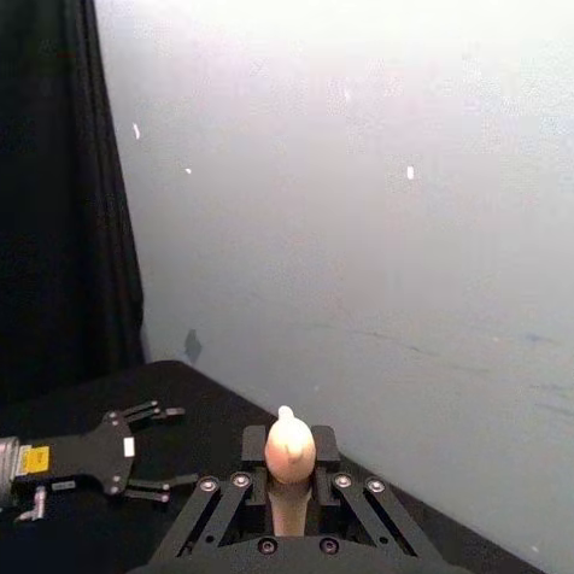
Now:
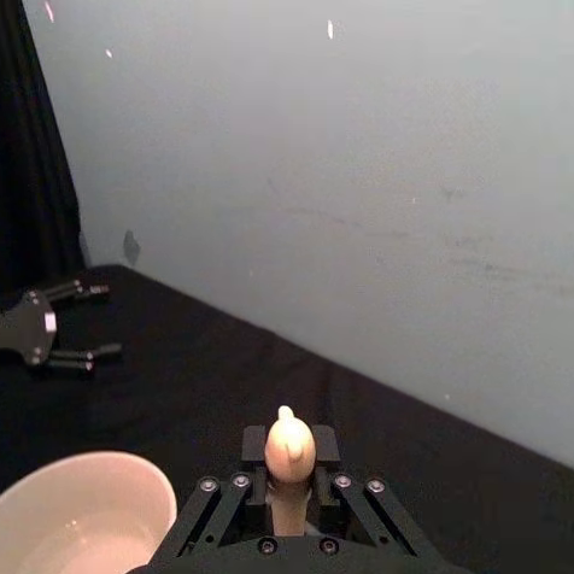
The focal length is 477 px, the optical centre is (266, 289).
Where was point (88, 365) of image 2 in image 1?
[164, 497]
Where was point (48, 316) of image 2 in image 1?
[127, 441]
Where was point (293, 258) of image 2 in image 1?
[363, 379]
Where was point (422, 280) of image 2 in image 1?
[505, 420]
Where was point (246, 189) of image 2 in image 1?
[316, 307]
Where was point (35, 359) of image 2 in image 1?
[114, 489]
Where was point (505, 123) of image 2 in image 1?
out of view
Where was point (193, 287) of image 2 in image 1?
[254, 393]
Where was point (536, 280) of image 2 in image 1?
out of view
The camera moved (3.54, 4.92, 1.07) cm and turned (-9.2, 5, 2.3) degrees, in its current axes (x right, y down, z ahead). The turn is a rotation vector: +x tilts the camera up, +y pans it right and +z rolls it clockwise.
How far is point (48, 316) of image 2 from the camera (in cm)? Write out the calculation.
In image 1: (127, 441)
Lens distortion: small
Without the rotation = (127, 441) rotated by (9.2, -5, -2.3) degrees = (92, 369)
Parallax in y = 369 - 316 = 53 px
Pixels from centre = 369 - 289 = 80 px
Depth = (focal length * move down - pixels from centre * move ahead) / parallax = (477 * 4.92 - 80 * 1.07) / 53 = (2346.84 - 85.6) / 53 = 2261.24 / 53 = 42.7 cm
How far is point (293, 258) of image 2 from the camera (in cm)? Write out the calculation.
In image 1: (363, 379)
Lens distortion: small
Without the rotation = (363, 379) rotated by (9.2, -5, -2.3) degrees = (321, 298)
Parallax in y = 298 - 258 = 40 px
Pixels from centre = 298 - 289 = 9 px
Depth = (focal length * move down - pixels from centre * move ahead) / parallax = (477 * 4.92 - 9 * 1.07) / 40 = (2346.84 - 9.63) / 40 = 2337.21 / 40 = 58.4 cm
